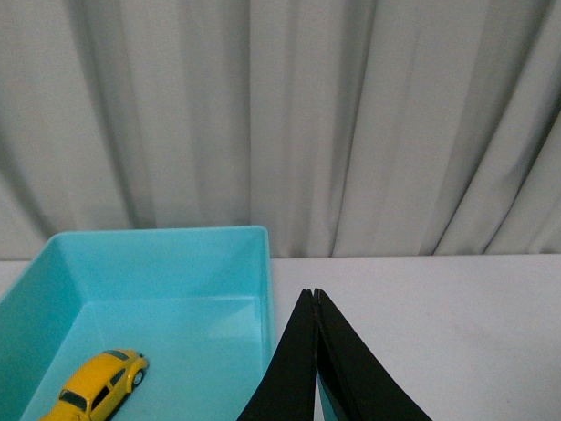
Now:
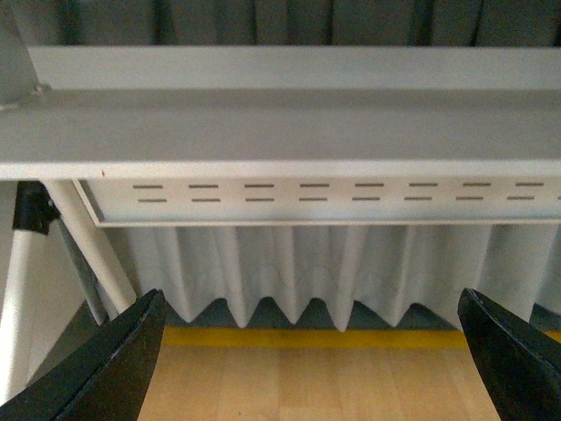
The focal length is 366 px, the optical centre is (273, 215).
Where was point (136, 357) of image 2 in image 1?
on the gripper
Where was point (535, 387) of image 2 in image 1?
on the gripper
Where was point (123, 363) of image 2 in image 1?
on the gripper
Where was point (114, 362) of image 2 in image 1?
on the gripper
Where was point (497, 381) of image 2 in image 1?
on the gripper
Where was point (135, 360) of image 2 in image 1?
on the gripper
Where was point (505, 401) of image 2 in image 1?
on the gripper
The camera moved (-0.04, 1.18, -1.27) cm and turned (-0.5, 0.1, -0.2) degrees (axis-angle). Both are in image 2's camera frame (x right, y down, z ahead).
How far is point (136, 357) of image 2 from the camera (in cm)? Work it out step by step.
Same point in image 1: it moves with the camera, so can't triangulate
Depth ≈ 8.3 cm
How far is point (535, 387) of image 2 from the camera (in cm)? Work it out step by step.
Same point in image 1: it moves with the camera, so can't triangulate
Depth ≈ 7.3 cm
